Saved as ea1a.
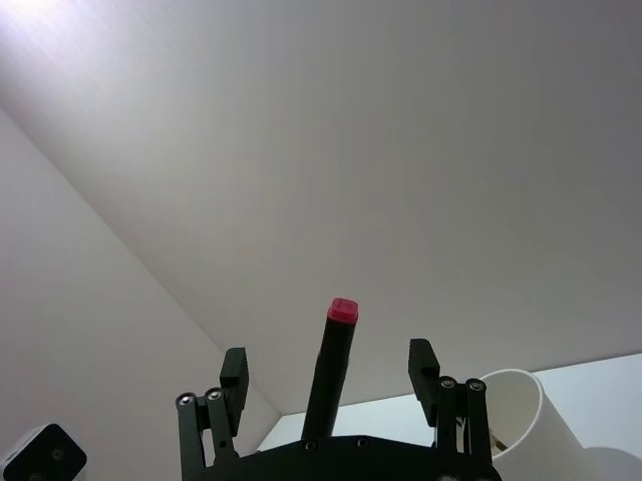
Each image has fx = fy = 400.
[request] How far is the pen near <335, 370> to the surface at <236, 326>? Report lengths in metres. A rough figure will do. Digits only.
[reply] 0.67
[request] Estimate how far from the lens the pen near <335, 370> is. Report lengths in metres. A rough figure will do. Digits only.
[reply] 0.16
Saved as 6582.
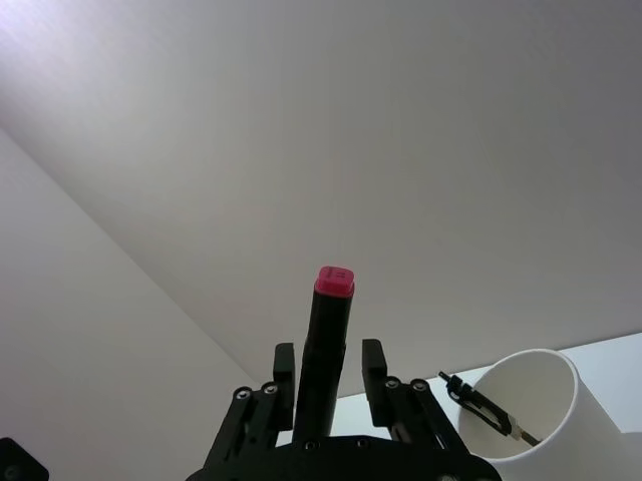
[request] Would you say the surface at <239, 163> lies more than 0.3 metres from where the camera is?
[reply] Yes
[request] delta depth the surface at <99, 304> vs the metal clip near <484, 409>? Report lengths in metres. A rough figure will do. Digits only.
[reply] 0.41
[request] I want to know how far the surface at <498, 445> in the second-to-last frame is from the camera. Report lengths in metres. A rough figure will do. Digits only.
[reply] 0.32
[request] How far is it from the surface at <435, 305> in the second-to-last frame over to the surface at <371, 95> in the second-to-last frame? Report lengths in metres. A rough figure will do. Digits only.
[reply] 0.28
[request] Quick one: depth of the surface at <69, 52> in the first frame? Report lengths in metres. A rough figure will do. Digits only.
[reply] 0.59
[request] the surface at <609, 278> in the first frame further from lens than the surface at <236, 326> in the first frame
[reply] No
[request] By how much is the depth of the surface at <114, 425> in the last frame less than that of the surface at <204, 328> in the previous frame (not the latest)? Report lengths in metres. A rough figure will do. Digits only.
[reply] 0.21
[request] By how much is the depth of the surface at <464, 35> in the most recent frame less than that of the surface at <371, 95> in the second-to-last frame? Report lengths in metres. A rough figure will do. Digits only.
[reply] 0.07
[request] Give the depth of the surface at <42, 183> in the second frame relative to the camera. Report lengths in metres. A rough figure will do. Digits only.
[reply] 0.72
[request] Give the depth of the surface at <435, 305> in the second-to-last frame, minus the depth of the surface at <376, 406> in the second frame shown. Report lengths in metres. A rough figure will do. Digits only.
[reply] 0.36
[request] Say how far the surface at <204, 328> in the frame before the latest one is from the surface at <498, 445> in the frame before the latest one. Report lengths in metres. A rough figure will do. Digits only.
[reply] 0.68
